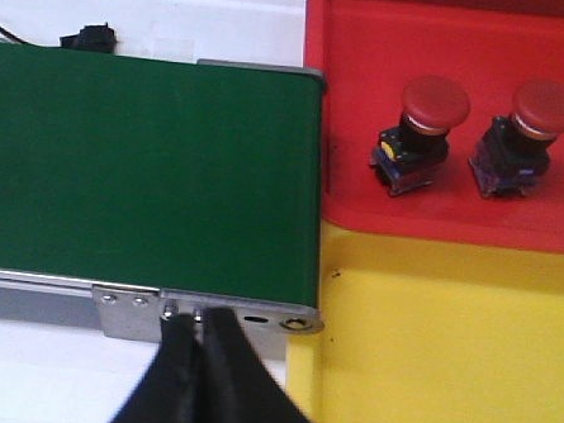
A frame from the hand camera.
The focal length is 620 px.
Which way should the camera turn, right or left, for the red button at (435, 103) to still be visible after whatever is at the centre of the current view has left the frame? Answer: Right.
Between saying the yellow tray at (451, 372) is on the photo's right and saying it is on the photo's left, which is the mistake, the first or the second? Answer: The second.
